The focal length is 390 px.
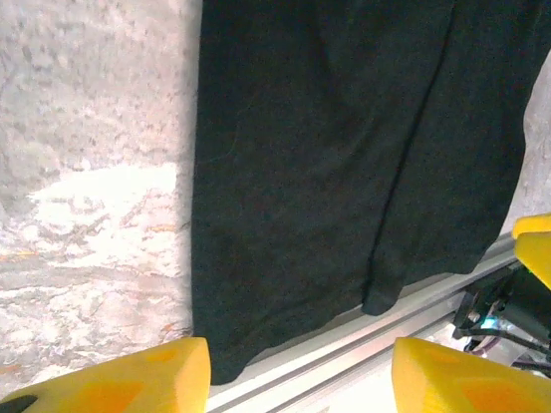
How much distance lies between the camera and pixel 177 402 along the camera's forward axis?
73 millimetres

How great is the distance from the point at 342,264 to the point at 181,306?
91 mm

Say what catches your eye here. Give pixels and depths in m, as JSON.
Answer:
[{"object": "shirt", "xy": [351, 143], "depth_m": 0.176}]

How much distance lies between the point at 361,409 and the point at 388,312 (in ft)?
0.380

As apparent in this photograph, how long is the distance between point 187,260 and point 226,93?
0.227ft

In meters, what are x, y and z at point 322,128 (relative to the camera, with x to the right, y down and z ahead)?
(0.020, -0.032, 0.162)

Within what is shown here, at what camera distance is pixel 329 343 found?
259 millimetres

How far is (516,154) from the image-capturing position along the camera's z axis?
10.29 inches

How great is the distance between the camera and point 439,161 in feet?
0.727

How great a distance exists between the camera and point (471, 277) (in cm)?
36.4

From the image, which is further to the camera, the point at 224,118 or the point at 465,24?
the point at 465,24

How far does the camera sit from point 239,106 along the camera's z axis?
13.8 cm

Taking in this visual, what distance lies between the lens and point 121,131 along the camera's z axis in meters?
0.124

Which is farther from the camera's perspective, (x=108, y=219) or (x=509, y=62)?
(x=509, y=62)

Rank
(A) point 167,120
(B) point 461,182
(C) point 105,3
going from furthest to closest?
(B) point 461,182
(A) point 167,120
(C) point 105,3

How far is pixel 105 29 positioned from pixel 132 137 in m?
0.032

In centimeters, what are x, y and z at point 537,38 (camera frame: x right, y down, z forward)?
(16.1, -10.3, 23.2)

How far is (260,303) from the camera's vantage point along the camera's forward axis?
0.610 ft
